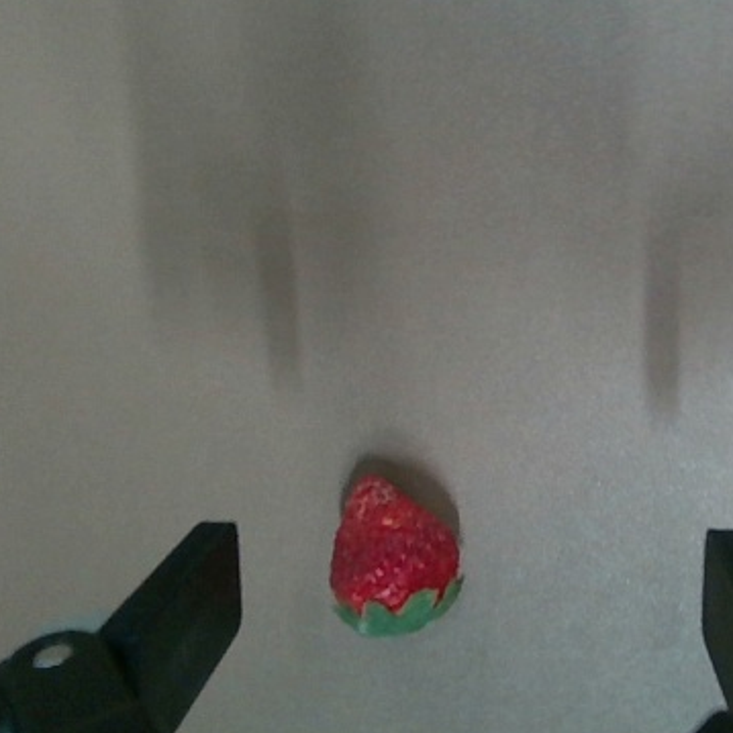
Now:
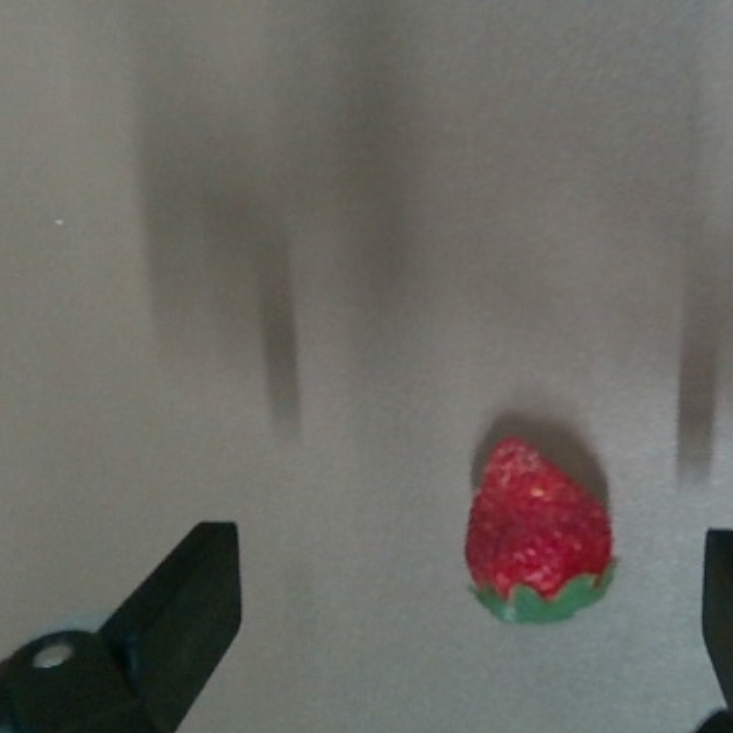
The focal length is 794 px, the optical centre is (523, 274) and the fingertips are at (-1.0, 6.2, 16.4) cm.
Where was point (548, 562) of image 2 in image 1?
[394, 581]
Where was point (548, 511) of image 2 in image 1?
[395, 537]
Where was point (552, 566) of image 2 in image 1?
[397, 584]
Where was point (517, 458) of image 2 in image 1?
[372, 492]
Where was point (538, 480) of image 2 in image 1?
[389, 511]
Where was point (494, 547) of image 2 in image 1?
[349, 570]
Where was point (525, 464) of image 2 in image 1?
[379, 497]
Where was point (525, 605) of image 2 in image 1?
[376, 619]
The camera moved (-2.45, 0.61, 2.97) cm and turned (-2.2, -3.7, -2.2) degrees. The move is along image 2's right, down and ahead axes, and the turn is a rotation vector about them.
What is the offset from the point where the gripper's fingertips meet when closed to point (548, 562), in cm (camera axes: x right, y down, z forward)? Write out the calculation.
Match in image 1: (394, 581)
Lens distortion: small
Corrected for the turn = (394, 581) rotated by (2.2, 3.7, 2.2) degrees = (437, 540)
Parallax in x = 437 − 548 = -111 px
Pixels from centre = 437 − 523 = -86 px
Depth = (focal length × move right − pixels from centre × move ahead) / parallax = (794 × (-2.45) − (-86) × 2.97) / (-111) = (-1945.3 − (-255.42)) / (-111) = -1689.88 / (-111) = 15.2 cm
Right of the camera = (x − centre x) × depth / focal length = (548 − 523) × 15.2 / 794 = 0.5 cm
Down from the camera = (y − centre y) × depth / focal length = (562 − 274) × 15.2 / 794 = 5.5 cm
Offset = (right, down, depth) − fingertips = (0.5, 5.5, 15.2) − (-1.0, 6.2, 16.4) = (1.5, -0.7, -1.2) cm
Would closing now pinch that exact spot? yes
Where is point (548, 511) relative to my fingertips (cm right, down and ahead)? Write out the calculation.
Match in image 1: (395, 537)
Lens distortion: small
Corrected for the turn = (395, 537) rotated by (2.2, 3.7, 2.2) degrees = (439, 497)
Parallax in x = 439 − 548 = -109 px
Pixels from centre = 439 − 523 = -84 px
Depth = (focal length × move right − pixels from centre × move ahead) / parallax = (794 × (-2.45) − (-84) × 2.97) / (-109) = (-1945.3 − (-249.48)) / (-109) = -1695.82 / (-109) = 15.6 cm
Right of the camera = (x − centre x) × depth / focal length = (548 − 523) × 15.6 / 794 = 0.5 cm
Down from the camera = (y − centre y) × depth / focal length = (511 − 274) × 15.6 / 794 = 4.7 cm
Offset = (right, down, depth) − fingertips = (0.5, 4.7, 15.6) − (-1.0, 6.2, 16.4) = (1.5, -1.5, -0.8) cm
Would closing now pinch that exact spot? maybe
